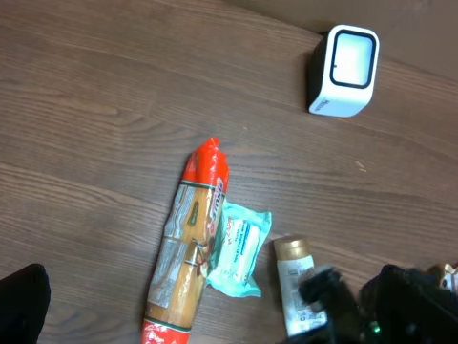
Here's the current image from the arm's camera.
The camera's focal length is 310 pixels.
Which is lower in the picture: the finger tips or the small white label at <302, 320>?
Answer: In the picture, the small white label at <302, 320> appears lower than the finger tips.
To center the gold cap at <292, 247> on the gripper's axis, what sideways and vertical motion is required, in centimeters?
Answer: Move the gripper 11.9 centimeters right and 21.5 centimeters down.
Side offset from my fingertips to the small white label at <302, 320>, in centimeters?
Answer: Approximately 12.8 centimeters right.
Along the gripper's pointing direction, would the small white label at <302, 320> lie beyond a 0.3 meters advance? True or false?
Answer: false
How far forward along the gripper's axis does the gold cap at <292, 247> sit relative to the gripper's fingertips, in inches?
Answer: Approximately 10.8 inches.
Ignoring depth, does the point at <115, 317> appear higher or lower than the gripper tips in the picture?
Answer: The point at <115, 317> is lower in the picture.
